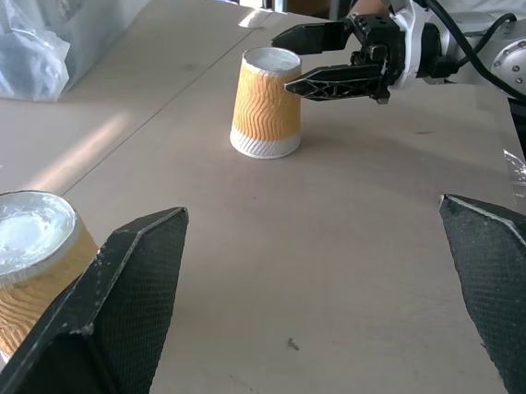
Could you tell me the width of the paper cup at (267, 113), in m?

0.057 m

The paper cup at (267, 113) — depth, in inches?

It's roughly 12.4 in from the lens.

